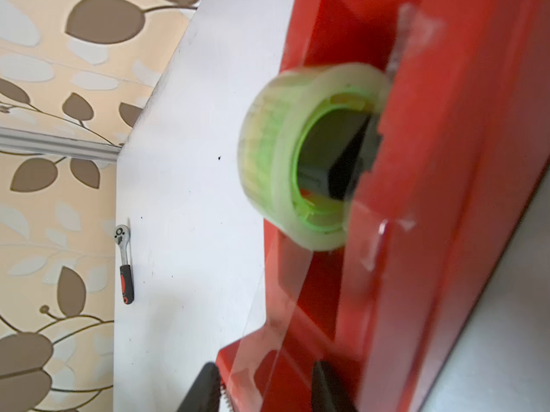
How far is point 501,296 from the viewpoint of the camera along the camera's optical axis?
99 millimetres

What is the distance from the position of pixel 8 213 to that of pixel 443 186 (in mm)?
845

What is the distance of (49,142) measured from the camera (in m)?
0.677

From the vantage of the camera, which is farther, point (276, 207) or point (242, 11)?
point (242, 11)

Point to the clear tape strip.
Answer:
(290, 300)

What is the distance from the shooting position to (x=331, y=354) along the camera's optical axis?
89 millimetres

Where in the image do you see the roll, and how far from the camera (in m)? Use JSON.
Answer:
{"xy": [313, 157], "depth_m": 0.069}

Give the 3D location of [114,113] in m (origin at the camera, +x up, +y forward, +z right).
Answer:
(0.182, 0.604, -0.339)

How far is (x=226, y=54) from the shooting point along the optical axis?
269mm

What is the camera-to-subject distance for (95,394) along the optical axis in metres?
0.665

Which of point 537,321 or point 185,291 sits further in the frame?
point 185,291

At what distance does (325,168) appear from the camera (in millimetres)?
66

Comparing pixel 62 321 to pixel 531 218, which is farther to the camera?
pixel 62 321

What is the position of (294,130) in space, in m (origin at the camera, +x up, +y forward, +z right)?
(0.016, 0.065, 0.004)

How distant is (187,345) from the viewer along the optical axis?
30.7cm

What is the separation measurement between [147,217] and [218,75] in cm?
27.1

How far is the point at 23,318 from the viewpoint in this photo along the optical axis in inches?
23.98

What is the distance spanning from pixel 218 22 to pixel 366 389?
0.310 meters

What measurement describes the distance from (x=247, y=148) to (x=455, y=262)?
0.202ft
